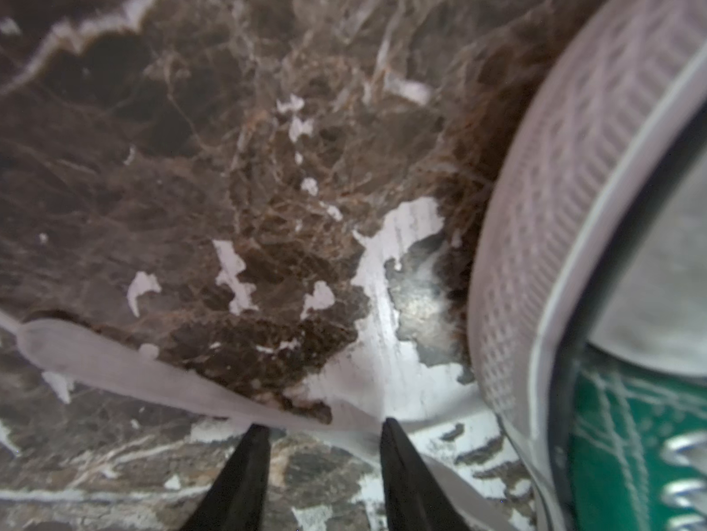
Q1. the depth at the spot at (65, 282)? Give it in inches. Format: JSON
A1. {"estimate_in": 3}

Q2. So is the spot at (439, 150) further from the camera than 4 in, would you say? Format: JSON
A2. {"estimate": false}

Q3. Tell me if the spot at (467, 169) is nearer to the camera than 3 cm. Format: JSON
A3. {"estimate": false}

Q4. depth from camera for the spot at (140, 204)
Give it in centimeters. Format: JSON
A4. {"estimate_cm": 7}

